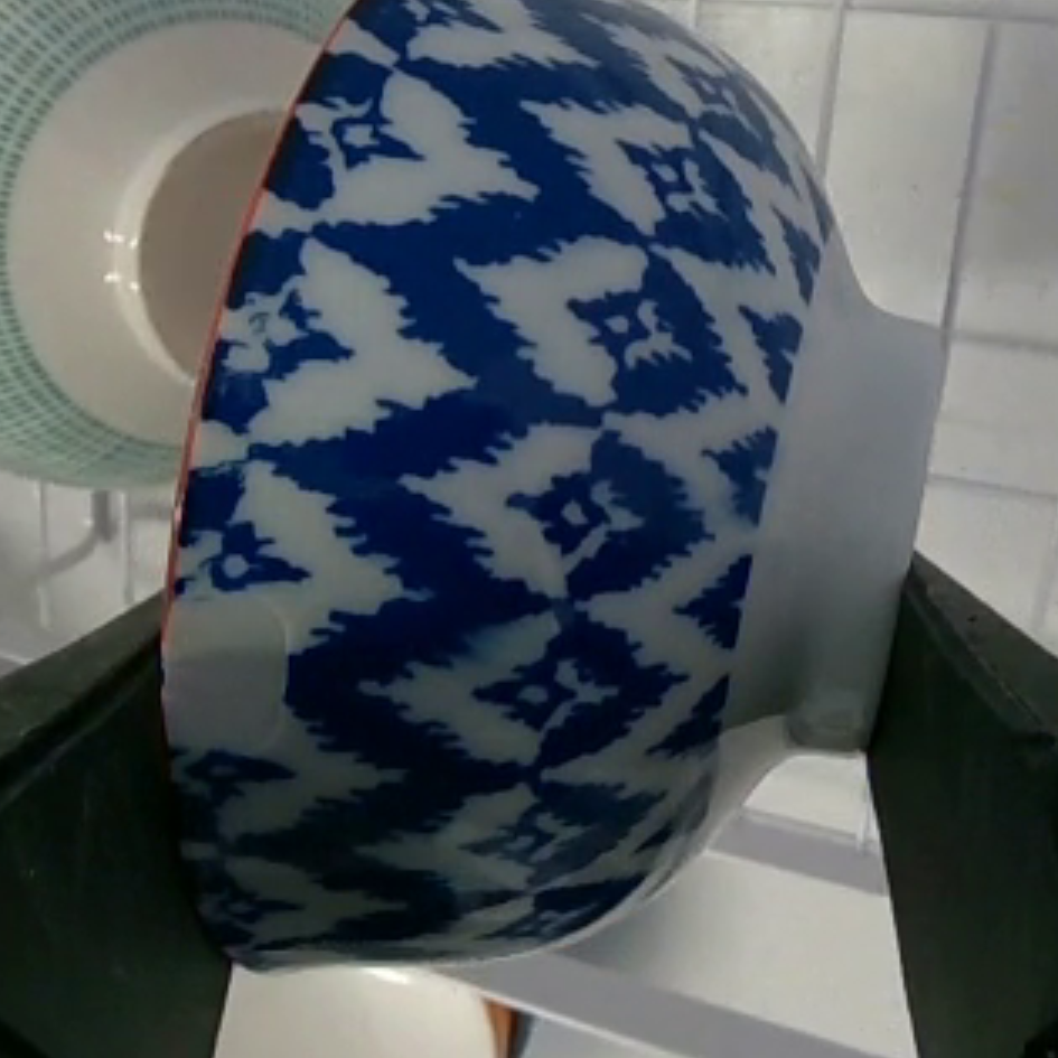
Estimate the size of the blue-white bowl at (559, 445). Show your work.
Real size ≈ 9.1 cm
Edge pixels: (442, 959), (662, 17)
Apparent size = √((662 - 442)² + (959 - 17)²) = 967 px
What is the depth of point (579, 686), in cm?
10.5
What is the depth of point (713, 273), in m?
0.112
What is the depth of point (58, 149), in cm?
19.4
